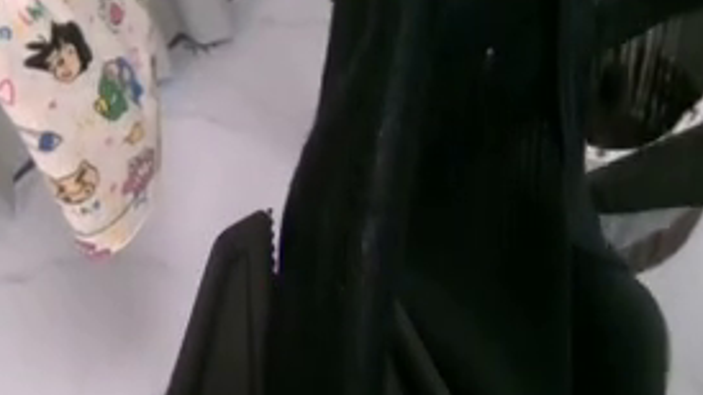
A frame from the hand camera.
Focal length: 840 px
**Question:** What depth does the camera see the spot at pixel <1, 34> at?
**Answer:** approx. 0.56 meters

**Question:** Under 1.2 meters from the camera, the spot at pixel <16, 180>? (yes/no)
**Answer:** no

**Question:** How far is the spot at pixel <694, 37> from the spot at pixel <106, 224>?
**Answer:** approx. 0.87 meters

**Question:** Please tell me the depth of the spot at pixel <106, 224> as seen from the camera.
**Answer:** approx. 0.71 meters

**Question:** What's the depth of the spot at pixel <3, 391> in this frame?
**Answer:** approx. 1.31 meters

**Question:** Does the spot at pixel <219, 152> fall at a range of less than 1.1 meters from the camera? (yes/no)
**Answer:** no

